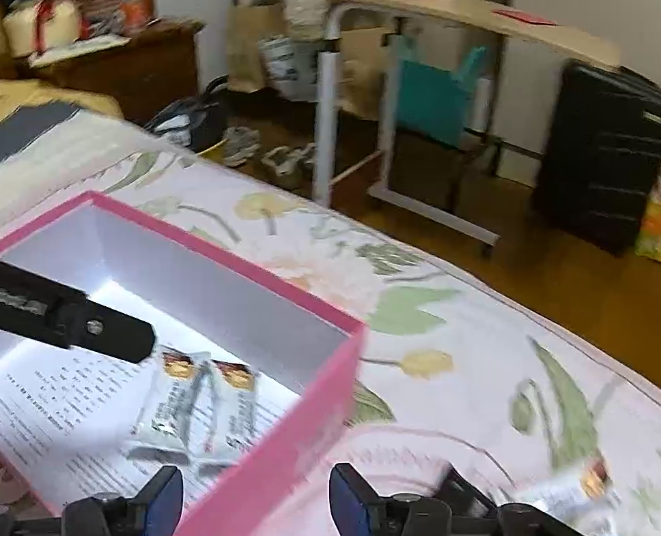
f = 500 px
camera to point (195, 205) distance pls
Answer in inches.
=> roughly 24.2 in
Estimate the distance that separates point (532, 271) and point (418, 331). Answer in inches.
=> roughly 37.8 in
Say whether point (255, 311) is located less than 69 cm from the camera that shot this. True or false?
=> true
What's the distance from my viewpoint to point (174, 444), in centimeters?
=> roughly 32.7 cm
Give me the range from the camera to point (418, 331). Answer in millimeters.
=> roughly 459 mm
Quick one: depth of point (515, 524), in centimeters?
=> roughly 8.0 cm
